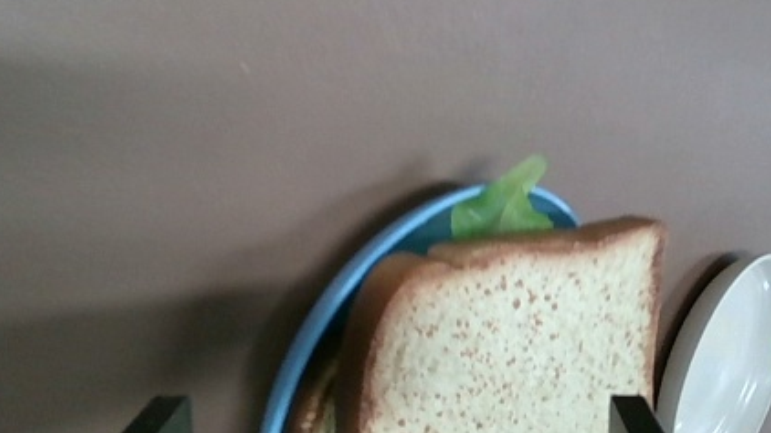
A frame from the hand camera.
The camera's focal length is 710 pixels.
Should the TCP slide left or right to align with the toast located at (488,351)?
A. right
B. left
A
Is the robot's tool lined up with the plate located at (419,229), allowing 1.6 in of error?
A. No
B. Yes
B
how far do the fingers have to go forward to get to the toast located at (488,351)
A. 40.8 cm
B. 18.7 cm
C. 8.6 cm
C
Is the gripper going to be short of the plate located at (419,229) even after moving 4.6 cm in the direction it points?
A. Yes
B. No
A
